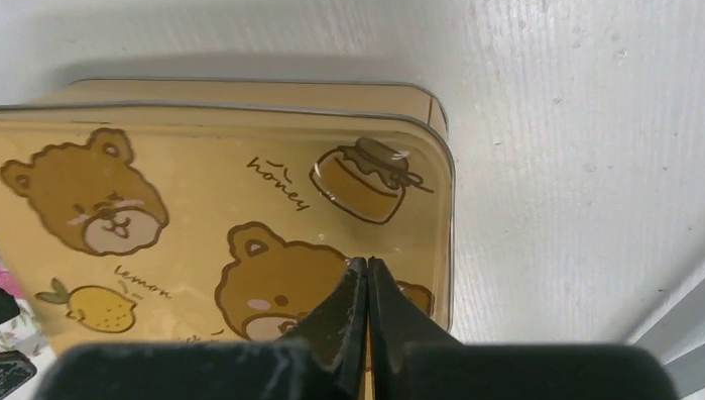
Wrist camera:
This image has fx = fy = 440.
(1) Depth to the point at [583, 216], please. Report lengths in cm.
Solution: 20.6 cm
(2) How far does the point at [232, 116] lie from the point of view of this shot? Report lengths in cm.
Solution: 15.0 cm
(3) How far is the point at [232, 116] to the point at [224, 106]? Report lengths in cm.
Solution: 0.8 cm
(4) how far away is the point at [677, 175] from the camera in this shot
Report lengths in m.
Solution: 0.191 m
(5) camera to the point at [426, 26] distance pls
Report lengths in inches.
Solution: 6.9 in
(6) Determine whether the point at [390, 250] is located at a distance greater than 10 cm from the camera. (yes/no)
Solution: yes
